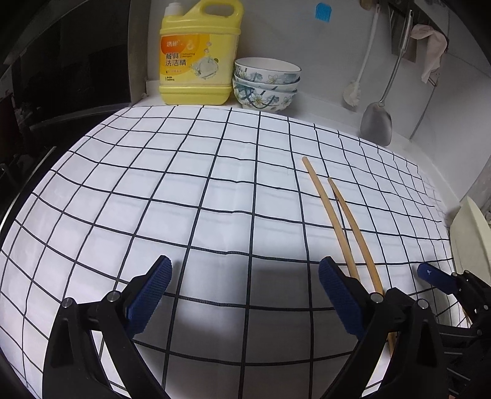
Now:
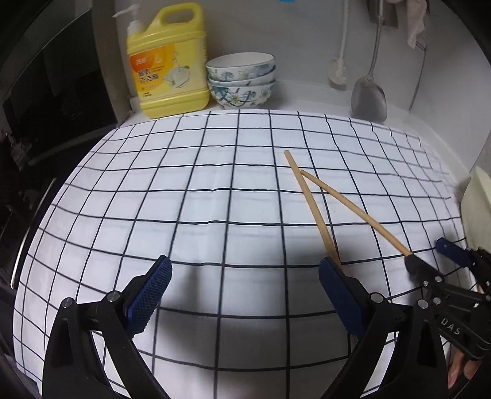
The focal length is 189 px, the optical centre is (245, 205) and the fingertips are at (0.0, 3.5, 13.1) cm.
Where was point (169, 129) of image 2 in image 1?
[189, 117]
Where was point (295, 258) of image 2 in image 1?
[316, 255]
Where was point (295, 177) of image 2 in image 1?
[313, 182]
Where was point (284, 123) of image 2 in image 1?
[301, 132]
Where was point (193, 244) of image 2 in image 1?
[217, 231]
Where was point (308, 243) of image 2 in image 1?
[326, 243]
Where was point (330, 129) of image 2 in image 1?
[341, 145]
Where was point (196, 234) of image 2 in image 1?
[220, 222]
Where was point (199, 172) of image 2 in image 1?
[222, 162]
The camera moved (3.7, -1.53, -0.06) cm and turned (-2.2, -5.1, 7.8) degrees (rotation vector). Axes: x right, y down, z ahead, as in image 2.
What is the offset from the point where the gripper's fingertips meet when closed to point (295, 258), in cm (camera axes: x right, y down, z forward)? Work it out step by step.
Match in image 1: (316, 255)
Lens distortion: too large to triangulate
Depth ≈ 14.2 cm
Right of the camera ≈ 4.0 cm
Down from the camera ≈ 4.2 cm
From the fingertips = (right, down, depth) - fingertips = (4.0, 4.2, 14.2) - (0.0, 3.5, 13.1) = (4.0, 0.7, 1.1) cm
Between the fingers? maybe
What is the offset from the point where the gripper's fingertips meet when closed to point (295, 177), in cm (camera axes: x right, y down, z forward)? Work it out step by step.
Match in image 1: (313, 182)
Lens distortion: small
With the camera's turn undone = (313, 182) rotated by (2.2, 5.1, -7.8) degrees = (329, 163)
Parallax in x = 329 - 295 = 34 px
Pixels from centre = 329 - 245 = 84 px
Depth = (focal length × move right - pixels from centre × move ahead) / parallax = (189 × 3.7 - 84 × (-0.06)) / 34 = (699.3 - (-5.04)) / 34 = 704.34 / 34 = 20.7 cm
Right of the camera ≈ 5.7 cm
Down from the camera ≈ -3.1 cm
From the fingertips = (right, down, depth) - fingertips = (5.7, -3.1, 20.7) - (0.0, 3.5, 13.1) = (5.7, -6.6, 7.6) cm
Between the fingers? no
